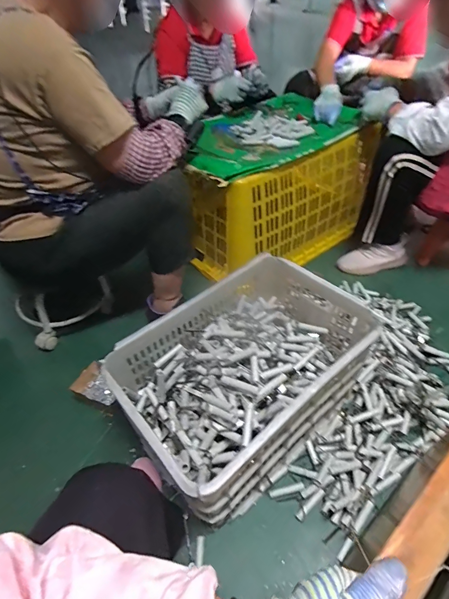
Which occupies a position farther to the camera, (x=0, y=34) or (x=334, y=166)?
(x=334, y=166)

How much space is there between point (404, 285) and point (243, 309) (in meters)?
0.693

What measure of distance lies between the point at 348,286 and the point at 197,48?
1191mm

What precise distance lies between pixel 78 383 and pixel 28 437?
0.583 ft

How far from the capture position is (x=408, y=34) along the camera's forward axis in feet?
4.773

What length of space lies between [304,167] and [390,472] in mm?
895

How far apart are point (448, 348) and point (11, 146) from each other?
4.133 feet

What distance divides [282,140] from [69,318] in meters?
0.927

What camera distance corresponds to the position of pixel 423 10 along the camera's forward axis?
1.400 meters

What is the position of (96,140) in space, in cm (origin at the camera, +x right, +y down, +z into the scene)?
(-27.6, -34.3, 73.8)

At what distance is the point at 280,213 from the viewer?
1.140m

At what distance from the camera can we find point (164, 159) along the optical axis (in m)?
0.816

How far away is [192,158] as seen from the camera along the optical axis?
1094mm

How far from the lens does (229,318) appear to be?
0.844 m

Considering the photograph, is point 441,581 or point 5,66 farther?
point 5,66

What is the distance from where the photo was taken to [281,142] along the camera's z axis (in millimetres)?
1154

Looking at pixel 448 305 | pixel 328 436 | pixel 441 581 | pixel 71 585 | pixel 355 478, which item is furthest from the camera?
pixel 448 305

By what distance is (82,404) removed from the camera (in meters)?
0.933

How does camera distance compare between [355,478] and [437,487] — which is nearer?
[437,487]

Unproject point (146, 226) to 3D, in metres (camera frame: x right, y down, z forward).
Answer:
(-0.204, -0.191, 0.893)

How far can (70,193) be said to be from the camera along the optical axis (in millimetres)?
834

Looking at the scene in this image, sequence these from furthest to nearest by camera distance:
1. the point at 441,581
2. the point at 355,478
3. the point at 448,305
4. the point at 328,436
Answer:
the point at 448,305
the point at 328,436
the point at 355,478
the point at 441,581

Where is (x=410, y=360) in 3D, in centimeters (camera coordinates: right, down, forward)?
(50.0, 16.4, 90.6)
